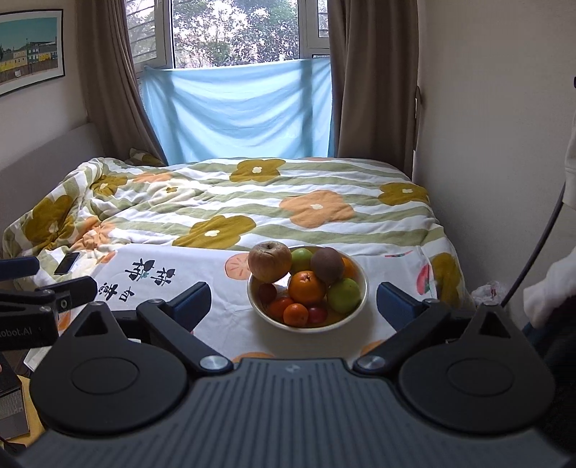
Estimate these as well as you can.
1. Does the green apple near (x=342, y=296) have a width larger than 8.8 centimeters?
no
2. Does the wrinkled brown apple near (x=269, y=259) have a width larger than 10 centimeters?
no
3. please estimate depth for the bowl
The distance between the camera and the bowl comes out to 38.1 centimeters.
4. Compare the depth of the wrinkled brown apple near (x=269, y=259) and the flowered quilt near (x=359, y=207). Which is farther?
Given the wrinkled brown apple near (x=269, y=259) and the flowered quilt, the farther one from the lens is the flowered quilt.
